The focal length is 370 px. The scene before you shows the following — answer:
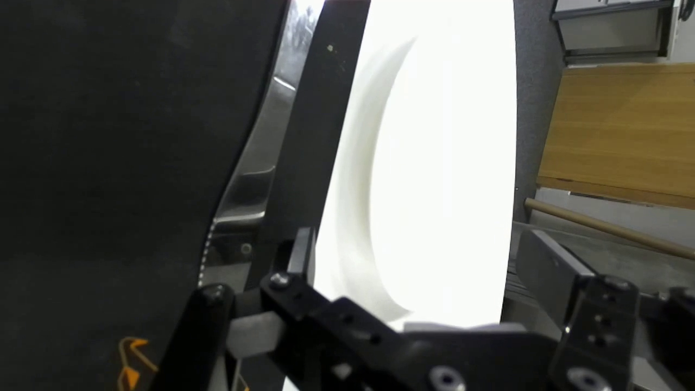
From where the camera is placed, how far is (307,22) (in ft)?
0.478

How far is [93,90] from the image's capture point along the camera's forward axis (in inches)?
3.82

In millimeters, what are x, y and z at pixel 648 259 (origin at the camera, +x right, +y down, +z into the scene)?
(2003, 426, 2434)

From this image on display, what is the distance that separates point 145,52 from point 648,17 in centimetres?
340.6

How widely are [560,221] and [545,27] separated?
1.544 m

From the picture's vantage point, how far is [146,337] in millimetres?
121

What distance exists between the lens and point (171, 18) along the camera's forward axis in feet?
0.355

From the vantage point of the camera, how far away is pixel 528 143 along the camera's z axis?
9.723 ft

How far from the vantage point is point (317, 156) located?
0.540 ft

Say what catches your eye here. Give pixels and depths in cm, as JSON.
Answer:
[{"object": "plate", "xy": [353, 184], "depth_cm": 18.9}, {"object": "mat", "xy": [108, 163], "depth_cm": 10.3}, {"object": "knife", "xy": [252, 184], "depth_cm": 14.1}]

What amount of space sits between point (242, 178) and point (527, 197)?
137.49 inches

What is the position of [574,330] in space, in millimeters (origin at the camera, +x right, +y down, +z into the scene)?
(53, 31, 85)

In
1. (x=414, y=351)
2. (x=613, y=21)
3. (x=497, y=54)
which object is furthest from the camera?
(x=613, y=21)

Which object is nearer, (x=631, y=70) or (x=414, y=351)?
(x=414, y=351)

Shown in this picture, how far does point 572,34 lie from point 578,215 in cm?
144.4

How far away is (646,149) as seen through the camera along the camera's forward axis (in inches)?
113.01

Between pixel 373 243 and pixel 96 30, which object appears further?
pixel 373 243

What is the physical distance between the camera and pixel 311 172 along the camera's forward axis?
164 millimetres
